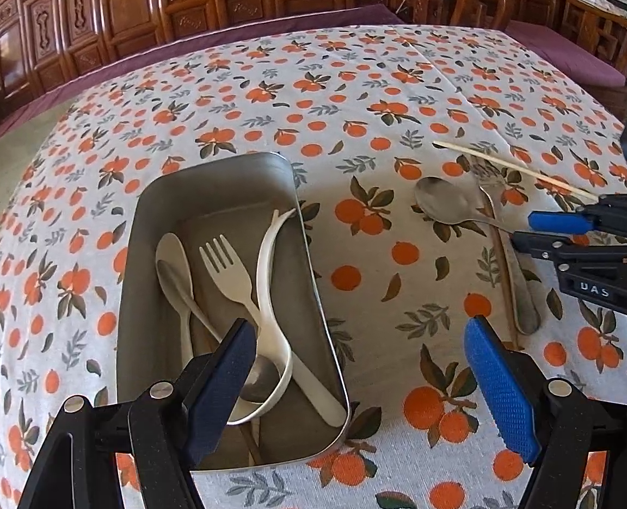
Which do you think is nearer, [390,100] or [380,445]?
[380,445]

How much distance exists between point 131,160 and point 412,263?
0.34 metres

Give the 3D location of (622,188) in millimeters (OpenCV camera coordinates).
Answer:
(359, -73, 261)

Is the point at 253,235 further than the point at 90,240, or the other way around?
the point at 90,240

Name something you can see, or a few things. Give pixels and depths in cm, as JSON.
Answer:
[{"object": "purple cushion", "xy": [564, 53], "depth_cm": 73.1}]

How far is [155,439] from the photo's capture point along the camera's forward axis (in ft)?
0.20

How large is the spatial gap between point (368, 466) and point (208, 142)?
1.137 feet

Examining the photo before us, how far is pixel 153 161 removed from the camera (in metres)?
0.35

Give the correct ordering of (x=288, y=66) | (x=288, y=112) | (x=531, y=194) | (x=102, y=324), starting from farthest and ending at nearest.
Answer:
1. (x=288, y=66)
2. (x=288, y=112)
3. (x=531, y=194)
4. (x=102, y=324)

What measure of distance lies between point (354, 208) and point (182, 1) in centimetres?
123.5

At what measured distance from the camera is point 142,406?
0.239 feet

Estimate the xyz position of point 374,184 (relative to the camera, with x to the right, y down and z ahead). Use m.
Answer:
(0.054, -0.062, 0.291)

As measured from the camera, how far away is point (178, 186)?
25.1 cm

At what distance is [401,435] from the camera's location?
0.17 m

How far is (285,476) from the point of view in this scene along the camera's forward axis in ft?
0.54

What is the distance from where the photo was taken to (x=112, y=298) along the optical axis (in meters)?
0.25

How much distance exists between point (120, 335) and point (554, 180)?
0.39 metres

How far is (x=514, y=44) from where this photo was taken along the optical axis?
0.52m
